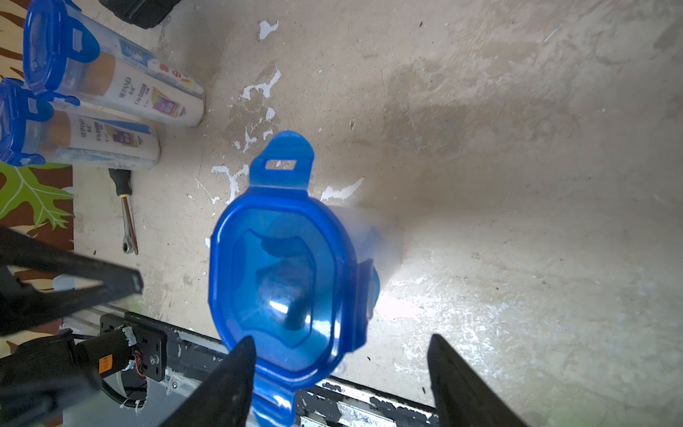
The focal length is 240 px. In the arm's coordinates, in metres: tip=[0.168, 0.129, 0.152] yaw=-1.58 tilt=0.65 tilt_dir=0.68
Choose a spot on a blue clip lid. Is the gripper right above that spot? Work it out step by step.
Blue clip lid: at (288, 278)
Going straight down, the gripper lands at: (341, 349)
Offset right in the picture ≈ -0.024 m
Offset up in the picture ≈ 0.025 m
Picture right, in the arm's axes = (cos(yaw), sin(yaw)) = (cos(-1.58), sin(-1.58)) = (-0.009, -1.000)
Picture up, in the arm's axes = (-sin(yaw), cos(yaw)) = (1.000, -0.009)
Move = offset right × picture right + offset up × picture up = -0.024 × (-0.009, -1.000) + 0.025 × (1.000, -0.009) = (0.025, 0.024) m
Goal = tip + move = (0.168, 0.129) + (0.025, 0.024) = (0.193, 0.153) m
Length of the move = √(0.025² + 0.024²) = 0.035 m
Lined up (within 0.02 m)? 0.035 ≥ 0.02, so no
